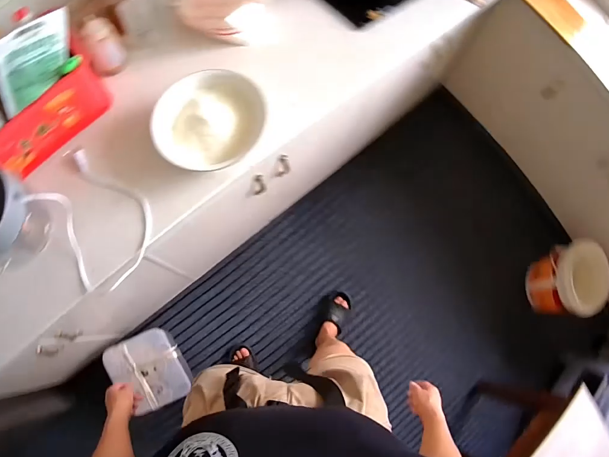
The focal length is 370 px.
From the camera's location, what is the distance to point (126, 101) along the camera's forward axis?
71.0cm

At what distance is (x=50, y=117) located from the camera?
596 millimetres

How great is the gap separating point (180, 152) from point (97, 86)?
0.280m

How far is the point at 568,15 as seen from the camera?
85.7 centimetres

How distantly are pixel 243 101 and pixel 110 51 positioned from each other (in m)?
0.335

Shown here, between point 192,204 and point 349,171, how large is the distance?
0.916 metres

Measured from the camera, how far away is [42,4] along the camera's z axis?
0.545 metres

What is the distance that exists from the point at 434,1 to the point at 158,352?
1398 millimetres

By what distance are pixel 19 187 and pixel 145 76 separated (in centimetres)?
37.8

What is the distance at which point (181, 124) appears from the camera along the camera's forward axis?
2.169 ft

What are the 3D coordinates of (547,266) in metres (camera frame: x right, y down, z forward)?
(1.050, 0.182, 1.345)

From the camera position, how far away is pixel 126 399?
1.958 ft

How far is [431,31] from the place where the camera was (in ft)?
3.015

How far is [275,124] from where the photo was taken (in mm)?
773

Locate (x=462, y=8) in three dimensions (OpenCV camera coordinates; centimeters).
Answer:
(51.3, -66.4, 93.0)

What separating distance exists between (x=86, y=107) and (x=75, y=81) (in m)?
0.072

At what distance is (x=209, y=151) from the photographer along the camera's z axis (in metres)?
0.659

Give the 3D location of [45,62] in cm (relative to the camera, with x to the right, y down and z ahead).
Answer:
(-46.8, -29.8, 50.6)
